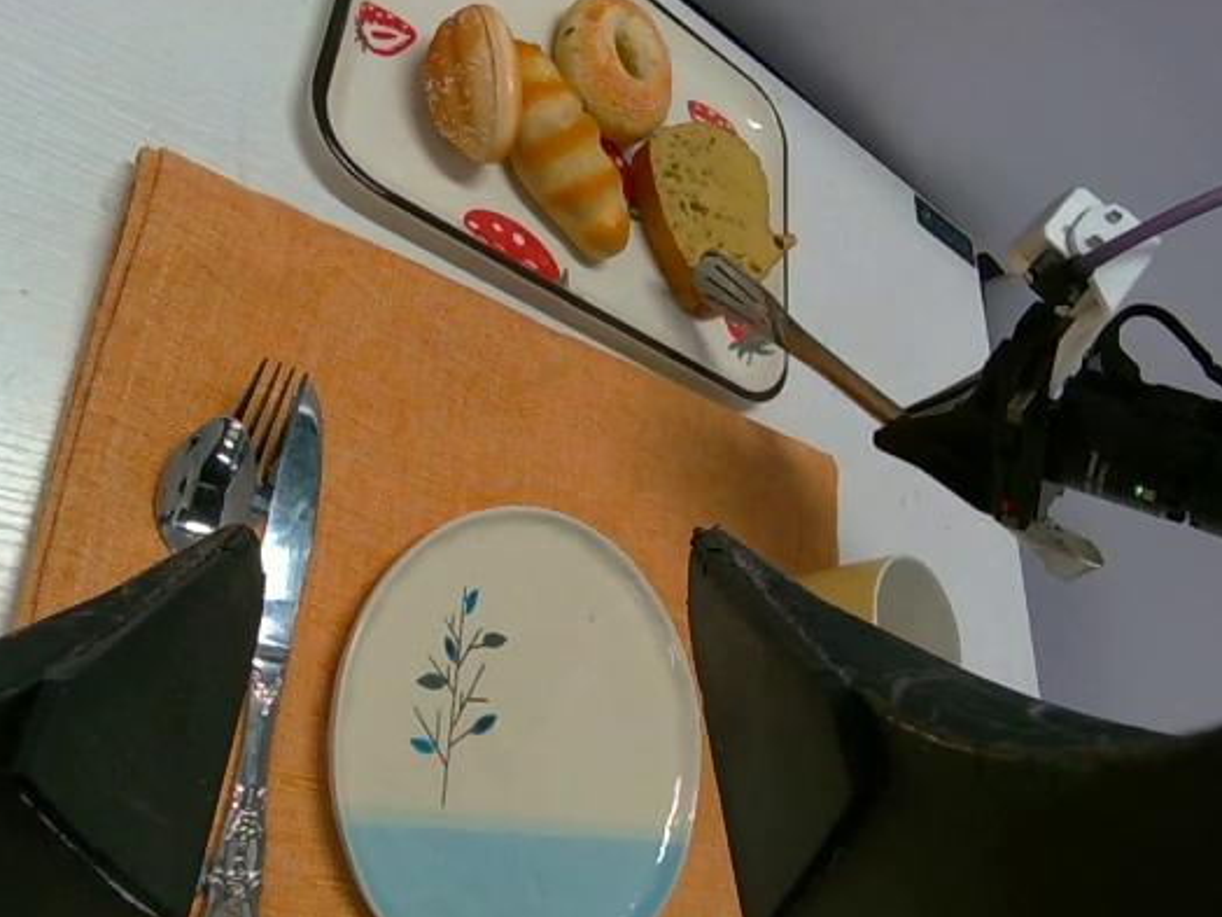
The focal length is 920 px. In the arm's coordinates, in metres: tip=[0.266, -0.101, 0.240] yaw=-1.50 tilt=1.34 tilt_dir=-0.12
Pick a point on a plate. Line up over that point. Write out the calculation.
Plate: pixel (514, 717)
Going straight down, the gripper lands at: (74, 682)
Gap right in the picture ≈ 0.181 m
Gap up in the picture ≈ 0.000 m
Picture right, in the arm's axes = (cos(yaw), sin(yaw)) = (cos(-1.50), sin(-1.50)) = (0.071, -0.997)
Picture up, in the arm's axes = (-sin(yaw), cos(yaw)) = (0.997, 0.071)
Move = gap right × picture right + gap up × picture up = 0.181 × (0.071, -0.997) + 0.000 × (0.997, 0.071) = (0.013, -0.180) m
Goal = tip + move = (0.266, -0.101) + (0.013, -0.180) = (0.279, -0.281) m
Length of the move = √(0.013² + (-0.180)²) = 0.180 m
Lined up before moving (within 0.02 m)? 0.180 ≥ 0.02, so no
